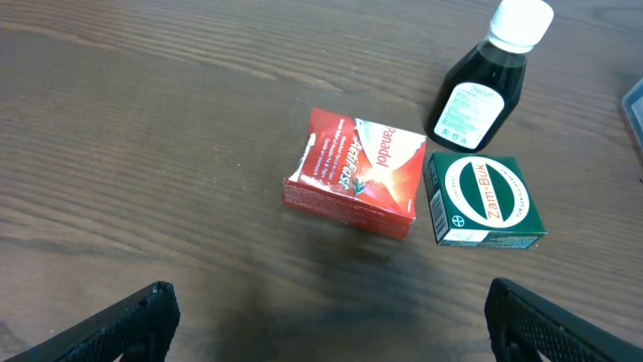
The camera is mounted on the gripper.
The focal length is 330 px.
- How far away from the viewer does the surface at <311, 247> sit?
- approximately 8.3 inches
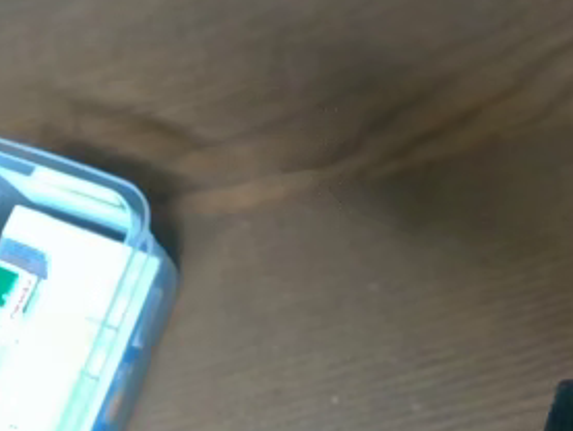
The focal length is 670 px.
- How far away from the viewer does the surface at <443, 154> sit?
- approximately 15.4 inches
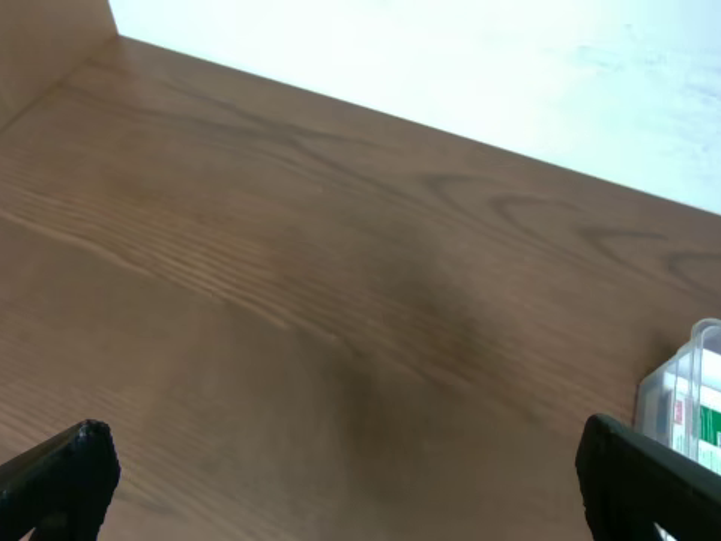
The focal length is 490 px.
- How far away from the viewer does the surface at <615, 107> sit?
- approximately 22.4 inches
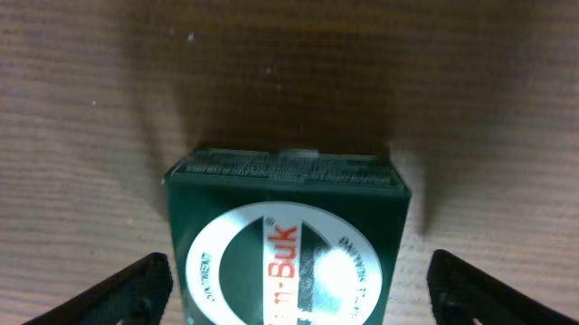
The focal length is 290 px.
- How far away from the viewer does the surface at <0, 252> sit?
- approximately 4.7 inches
